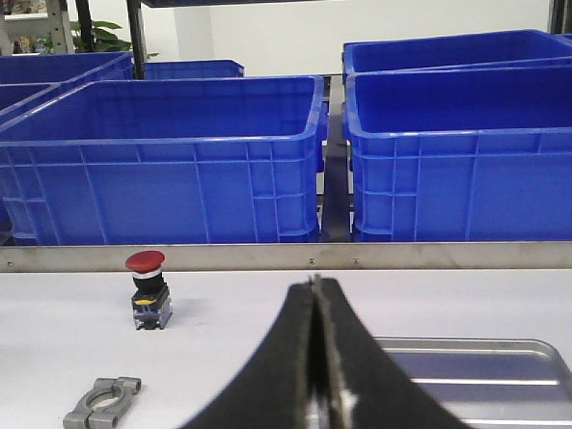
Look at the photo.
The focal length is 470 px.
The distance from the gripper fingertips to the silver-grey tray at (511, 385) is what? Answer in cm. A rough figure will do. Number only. 35
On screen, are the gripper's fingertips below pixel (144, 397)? no
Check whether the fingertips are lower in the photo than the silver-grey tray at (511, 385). no
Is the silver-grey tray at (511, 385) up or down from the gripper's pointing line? down
